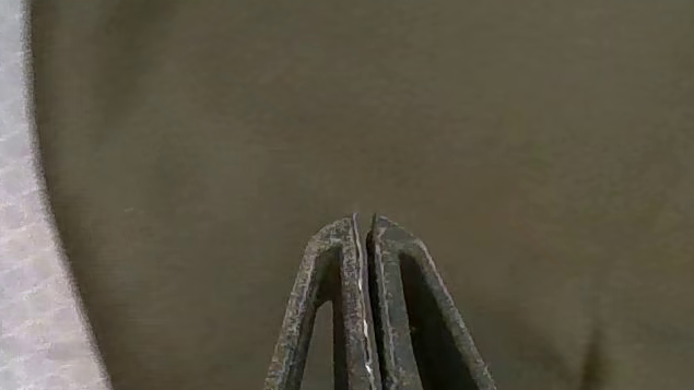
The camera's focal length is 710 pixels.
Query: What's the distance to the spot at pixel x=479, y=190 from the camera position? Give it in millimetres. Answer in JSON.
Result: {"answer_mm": 188}
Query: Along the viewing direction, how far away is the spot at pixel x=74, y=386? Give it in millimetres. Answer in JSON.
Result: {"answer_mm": 179}
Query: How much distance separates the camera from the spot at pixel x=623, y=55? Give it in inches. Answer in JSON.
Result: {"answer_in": 7.6}
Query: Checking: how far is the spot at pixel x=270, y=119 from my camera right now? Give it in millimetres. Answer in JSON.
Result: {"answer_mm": 174}
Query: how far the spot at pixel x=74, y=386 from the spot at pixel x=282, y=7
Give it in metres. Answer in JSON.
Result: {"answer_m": 0.110}
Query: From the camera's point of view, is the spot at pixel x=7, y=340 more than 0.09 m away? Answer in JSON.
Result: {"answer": true}
